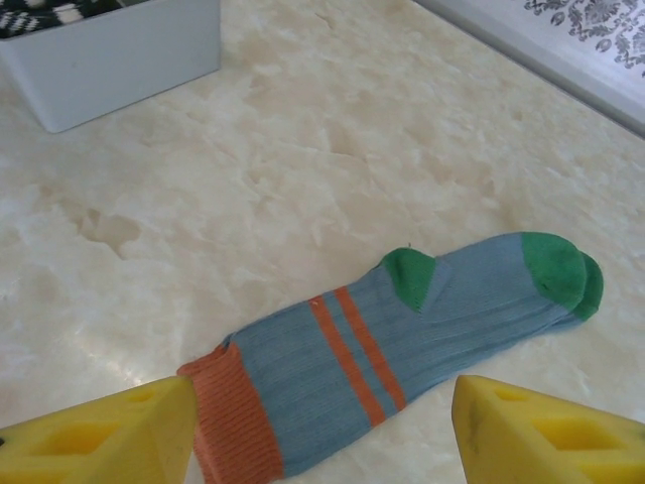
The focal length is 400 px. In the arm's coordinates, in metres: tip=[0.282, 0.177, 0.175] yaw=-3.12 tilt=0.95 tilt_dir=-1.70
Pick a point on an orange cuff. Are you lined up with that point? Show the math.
Orange cuff: at (232, 413)
Going straight down, the gripper lands at: (268, 431)
Offset right in the image ~ -0.022 m
Offset up in the image ~ 0.008 m
Image right, in the arm's axes = (cos(yaw), sin(yaw)) = (cos(-3.12), sin(-3.12)) = (-1.000, -0.022)
Image up, in the arm's axes = (-sin(yaw), cos(yaw)) = (0.022, -1.000)
Move = offset right * image right + offset up * image up = -0.022 * (-1.000, -0.022) + 0.008 * (0.022, -1.000) = (0.022, -0.008) m
New position = tip + move = (0.282, 0.177) + (0.022, -0.008) = (0.304, 0.169) m
Distance to move = sqrt(0.022**2 + (-0.008)**2) = 0.023 m
Lined up (within 0.02 m)? 0.023 >= 0.02, so no
